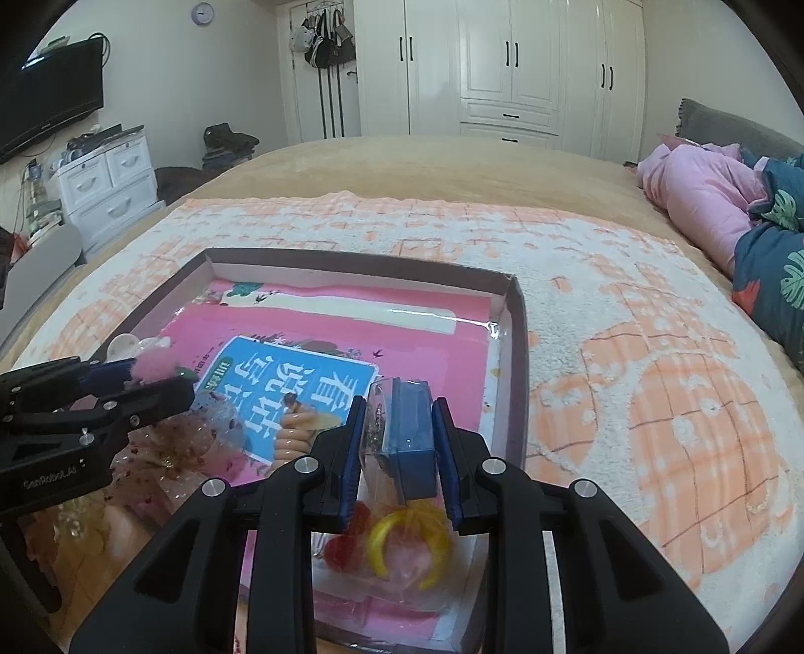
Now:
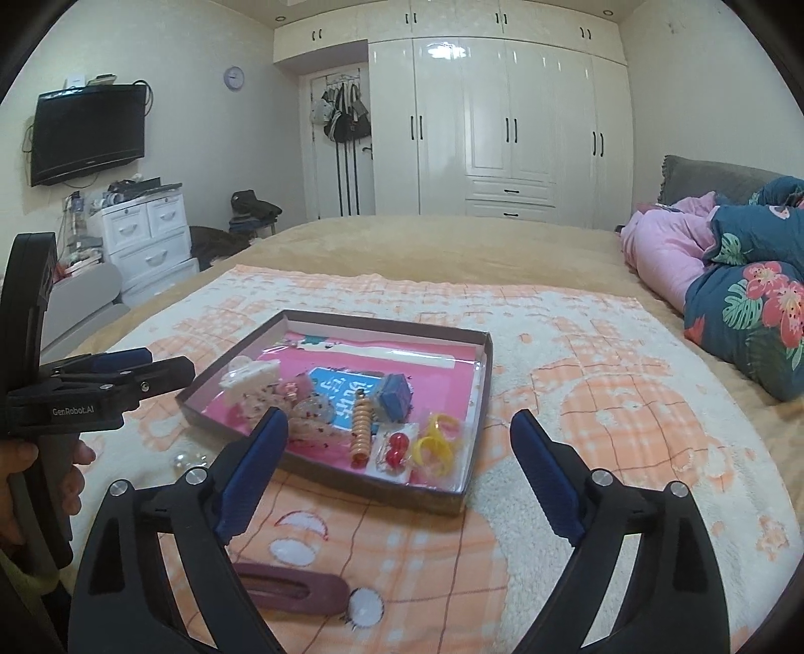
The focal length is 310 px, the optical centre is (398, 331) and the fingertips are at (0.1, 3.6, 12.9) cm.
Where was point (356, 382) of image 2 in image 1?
[289, 363]
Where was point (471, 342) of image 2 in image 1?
[483, 290]
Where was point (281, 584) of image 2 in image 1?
out of view
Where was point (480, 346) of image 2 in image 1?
[498, 297]
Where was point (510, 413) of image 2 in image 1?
[554, 430]
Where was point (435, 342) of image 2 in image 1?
[424, 289]
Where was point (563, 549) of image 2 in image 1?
out of view
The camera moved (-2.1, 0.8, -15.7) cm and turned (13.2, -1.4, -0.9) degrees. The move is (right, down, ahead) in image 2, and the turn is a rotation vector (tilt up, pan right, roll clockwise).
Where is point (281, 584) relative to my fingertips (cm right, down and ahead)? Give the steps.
Match in image 1: out of view, so can't triangulate
Estimated depth ≈ 13.4 cm
Right of the camera ≈ -7.4 cm
Down from the camera ≈ 15.9 cm
Offset = (right, down, depth) − fingertips = (-7.4, 15.9, 13.4) − (0.1, 3.6, 12.9) = (-7.5, 12.3, 0.5) cm
Would the fingertips close on that exact spot? no
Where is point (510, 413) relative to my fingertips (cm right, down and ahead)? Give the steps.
Match in image 1: (554, 430)
Lens distortion: large, but it mostly cancels out here
Without the rotation = (554, 430) rotated by (-13.2, 1.4, 0.9) degrees = (580, 522)
Disparity in y = 522 − 413 = 109 px
Pixels from centre = 522 − 331 = 191 px
Depth = (focal length × move down − pixels from centre × move ahead) / disparity = (310 × 0.8 − 191 × (-15.7)) / 109 = (248 − (-2998.7)) / 109 = 3246.7 / 109 = 29.8 cm
Right of the camera ≈ 11.6 cm
Down from the camera ≈ 8.6 cm
Offset = (right, down, depth) − fingertips = (11.6, 8.6, 29.8) − (0.1, 3.6, 12.9) = (11.5, 5.0, 16.9) cm
Would the fingertips close on that exact spot? no
